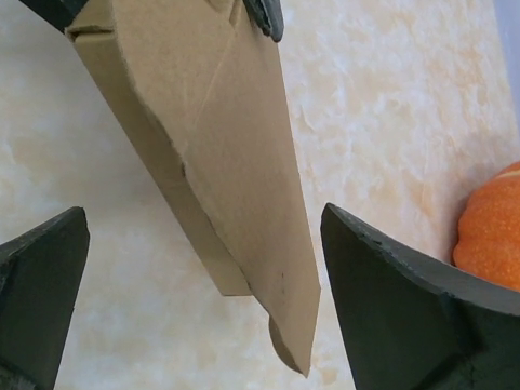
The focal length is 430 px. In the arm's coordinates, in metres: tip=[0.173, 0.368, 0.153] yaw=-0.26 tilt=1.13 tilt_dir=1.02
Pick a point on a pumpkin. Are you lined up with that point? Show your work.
Pumpkin: pixel (510, 223)
Spot straight below the gripper: (90, 224)
Gap right in the picture: about 0.366 m
Gap up in the picture: about 0.006 m
Picture right, in the arm's axes = (cos(yaw), sin(yaw)) = (cos(-0.26), sin(-0.26)) = (0.966, -0.257)
Picture up, in the arm's axes = (-sin(yaw), cos(yaw)) = (0.257, 0.966)
Move = gap right * picture right + gap up * picture up = 0.366 * (0.966, -0.257) + 0.006 * (0.257, 0.966) = (0.355, -0.088) m
Target = tip + move = (0.173, 0.368) + (0.355, -0.088) = (0.528, 0.280) m
Distance to move = sqrt(0.355^2 + (-0.088)^2) = 0.366 m
Lined up (within 0.02 m)? 0.366 >= 0.02, so no
